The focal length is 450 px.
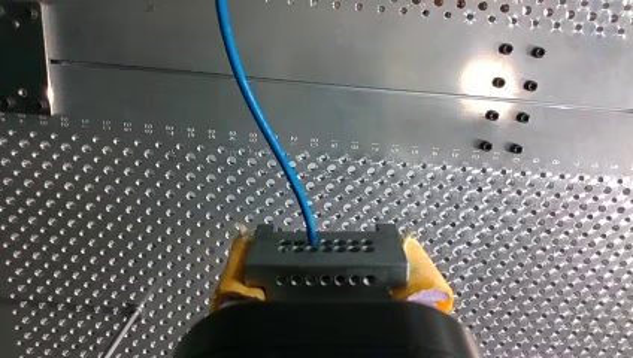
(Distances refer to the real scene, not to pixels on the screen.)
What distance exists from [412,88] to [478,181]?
0.381 ft

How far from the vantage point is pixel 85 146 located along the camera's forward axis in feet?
1.44

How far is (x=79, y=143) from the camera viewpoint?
1.436 ft

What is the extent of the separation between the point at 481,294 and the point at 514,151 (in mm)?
162

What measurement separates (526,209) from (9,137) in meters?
0.52

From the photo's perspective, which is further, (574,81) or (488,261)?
(488,261)

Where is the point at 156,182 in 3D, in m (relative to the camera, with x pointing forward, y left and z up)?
(0.450, 0.162, 0.009)

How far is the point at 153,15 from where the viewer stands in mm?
402

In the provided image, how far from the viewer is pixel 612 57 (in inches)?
16.38

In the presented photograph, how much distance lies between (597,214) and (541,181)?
7.3 centimetres

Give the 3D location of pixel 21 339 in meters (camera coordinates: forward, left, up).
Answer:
(0.506, 0.334, -0.167)

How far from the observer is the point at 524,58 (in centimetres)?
41.6

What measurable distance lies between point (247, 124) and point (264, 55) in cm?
6.6

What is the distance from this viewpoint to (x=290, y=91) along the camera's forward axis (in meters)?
0.42

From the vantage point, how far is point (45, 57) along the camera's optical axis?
16.15 inches

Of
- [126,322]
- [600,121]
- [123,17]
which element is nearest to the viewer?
[123,17]

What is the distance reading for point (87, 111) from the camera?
1.405ft

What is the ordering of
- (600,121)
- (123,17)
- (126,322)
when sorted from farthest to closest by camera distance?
(126,322) → (600,121) → (123,17)

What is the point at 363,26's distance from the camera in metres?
0.41

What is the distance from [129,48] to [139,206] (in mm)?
153

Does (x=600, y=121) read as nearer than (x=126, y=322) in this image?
Yes

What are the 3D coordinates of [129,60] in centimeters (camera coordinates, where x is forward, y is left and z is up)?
(41.4, 17.3, 12.0)

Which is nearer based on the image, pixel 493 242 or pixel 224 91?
pixel 224 91
